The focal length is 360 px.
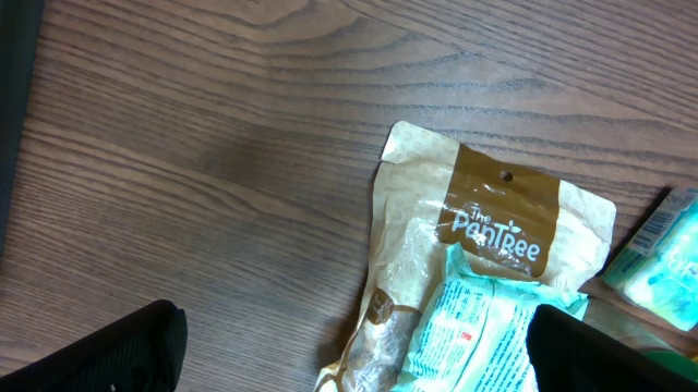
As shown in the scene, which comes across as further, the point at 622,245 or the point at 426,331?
the point at 622,245

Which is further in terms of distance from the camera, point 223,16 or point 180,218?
point 180,218

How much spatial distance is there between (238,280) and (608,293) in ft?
0.844

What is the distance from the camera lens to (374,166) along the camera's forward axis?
228mm

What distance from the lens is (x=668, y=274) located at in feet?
0.691

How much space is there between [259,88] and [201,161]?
0.199 feet

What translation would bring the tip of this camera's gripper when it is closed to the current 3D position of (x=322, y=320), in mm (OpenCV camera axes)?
(-19, 54, 156)

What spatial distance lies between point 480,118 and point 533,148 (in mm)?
40

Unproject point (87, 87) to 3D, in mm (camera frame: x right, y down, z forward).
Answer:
(-166, -70, 222)

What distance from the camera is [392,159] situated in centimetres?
22.2

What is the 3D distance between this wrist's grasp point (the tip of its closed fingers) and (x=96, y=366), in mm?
55

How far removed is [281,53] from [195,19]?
0.183 feet

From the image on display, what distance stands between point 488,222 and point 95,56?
0.261m

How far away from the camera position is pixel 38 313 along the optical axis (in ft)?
0.836

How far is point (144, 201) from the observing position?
236 millimetres

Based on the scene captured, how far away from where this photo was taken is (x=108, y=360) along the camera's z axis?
7.0cm

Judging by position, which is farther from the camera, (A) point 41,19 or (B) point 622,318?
(B) point 622,318

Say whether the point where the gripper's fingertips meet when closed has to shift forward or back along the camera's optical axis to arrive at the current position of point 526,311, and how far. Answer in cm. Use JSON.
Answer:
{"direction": "forward", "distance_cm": 8.9}

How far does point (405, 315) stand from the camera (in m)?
0.212

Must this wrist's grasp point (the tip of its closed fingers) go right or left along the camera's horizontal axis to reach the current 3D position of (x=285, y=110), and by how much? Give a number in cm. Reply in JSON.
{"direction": "left", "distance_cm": 4.0}

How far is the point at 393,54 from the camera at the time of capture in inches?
8.46

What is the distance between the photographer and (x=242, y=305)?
25.0cm

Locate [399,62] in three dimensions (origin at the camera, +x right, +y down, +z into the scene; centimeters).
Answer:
(3.0, -8.2, 21.6)

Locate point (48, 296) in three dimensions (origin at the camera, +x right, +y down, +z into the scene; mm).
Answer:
(-217, 72, 252)

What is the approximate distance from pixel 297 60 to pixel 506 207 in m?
0.154
